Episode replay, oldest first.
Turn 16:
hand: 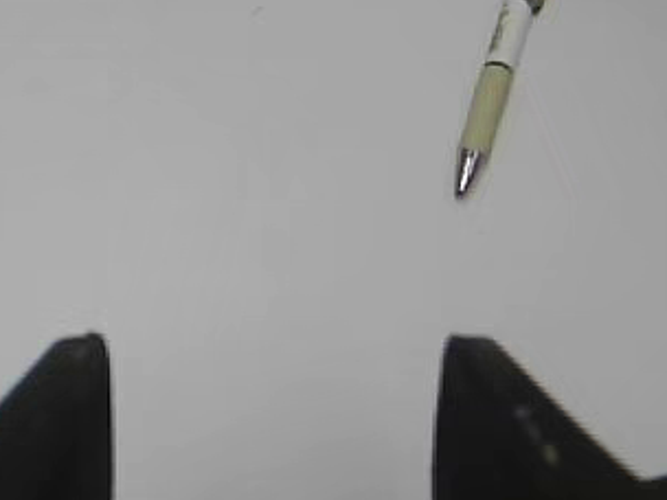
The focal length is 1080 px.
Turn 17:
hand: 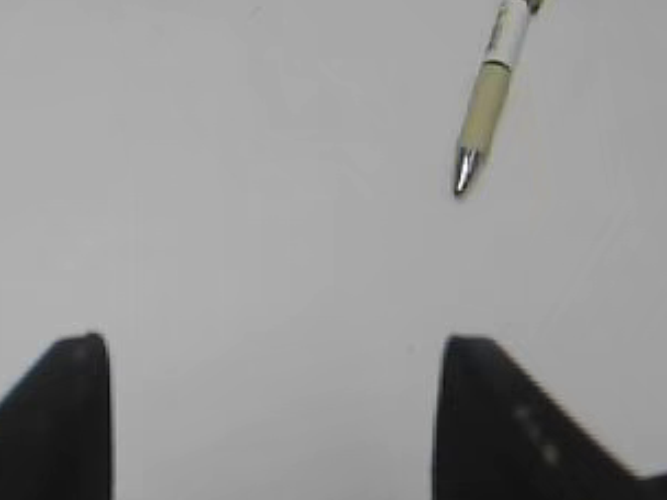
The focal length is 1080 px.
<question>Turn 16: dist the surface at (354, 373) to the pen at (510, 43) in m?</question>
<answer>A string stretched from the surface at (354, 373) to the pen at (510, 43) would measure 0.140 meters.</answer>
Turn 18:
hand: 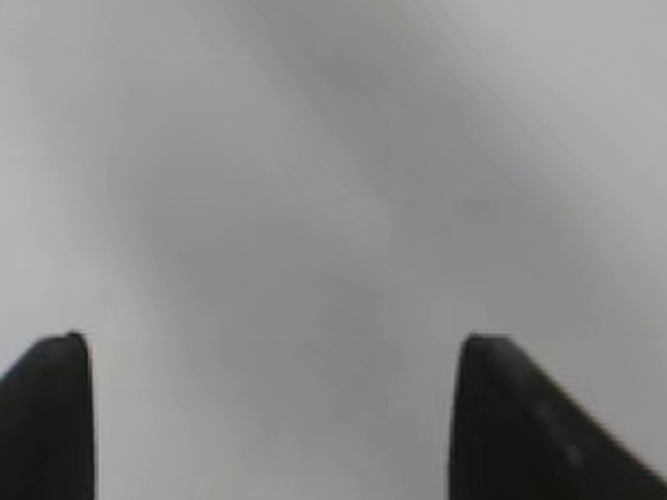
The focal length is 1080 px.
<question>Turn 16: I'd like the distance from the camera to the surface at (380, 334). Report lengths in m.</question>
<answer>Measured from the camera, the surface at (380, 334) is 0.360 meters away.</answer>
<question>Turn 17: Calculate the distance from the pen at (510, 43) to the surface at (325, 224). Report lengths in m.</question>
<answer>Measured point to point, the pen at (510, 43) and the surface at (325, 224) are 0.101 meters apart.</answer>
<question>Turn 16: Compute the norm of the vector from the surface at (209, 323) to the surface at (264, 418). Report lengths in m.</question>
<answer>The distance separating the surface at (209, 323) and the surface at (264, 418) is roughly 0.035 meters.</answer>
